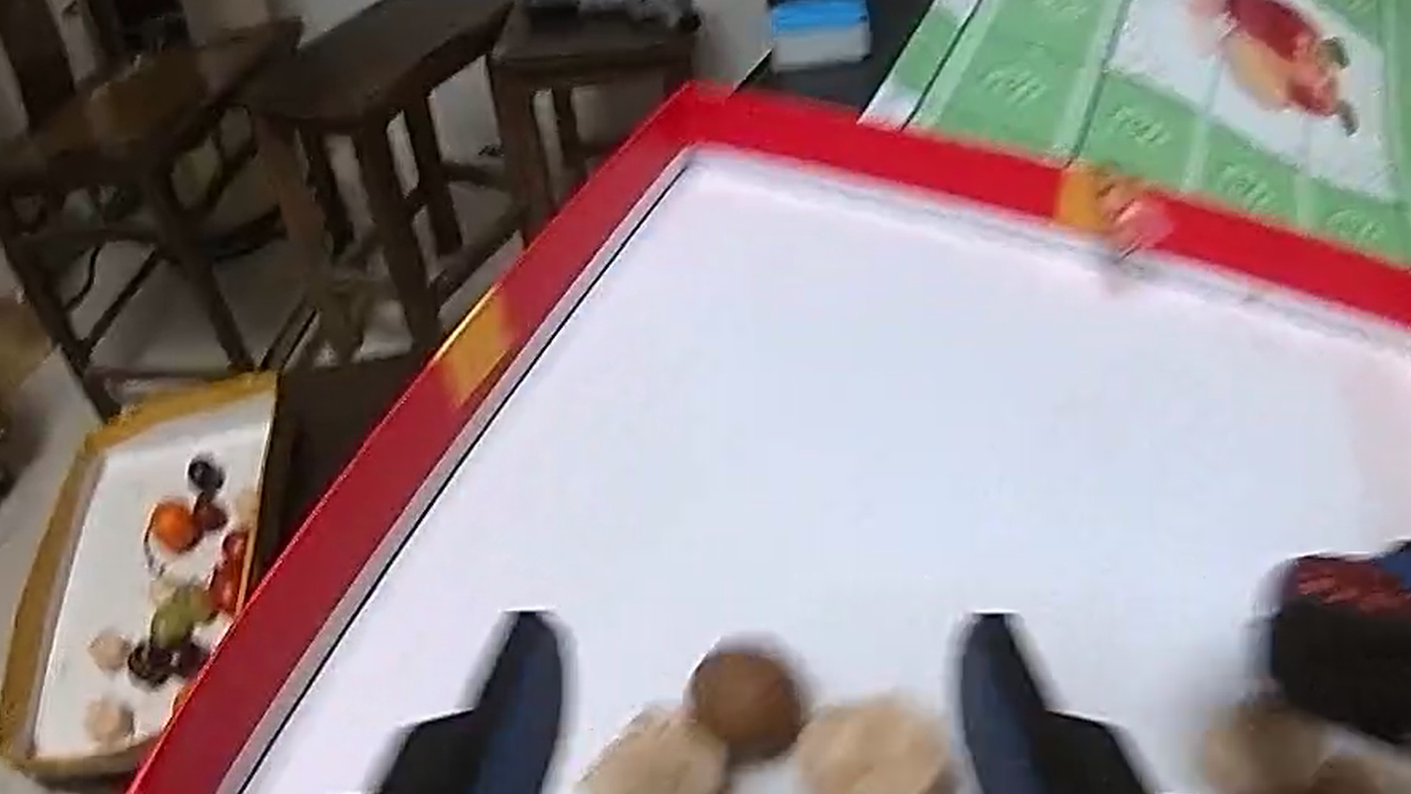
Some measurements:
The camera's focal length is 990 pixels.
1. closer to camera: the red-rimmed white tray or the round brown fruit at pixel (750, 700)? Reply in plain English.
the round brown fruit
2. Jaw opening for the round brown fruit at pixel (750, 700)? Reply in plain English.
Looks like 0.021m.
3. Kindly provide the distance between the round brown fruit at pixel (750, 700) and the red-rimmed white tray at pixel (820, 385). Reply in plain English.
About 0.100m apart.
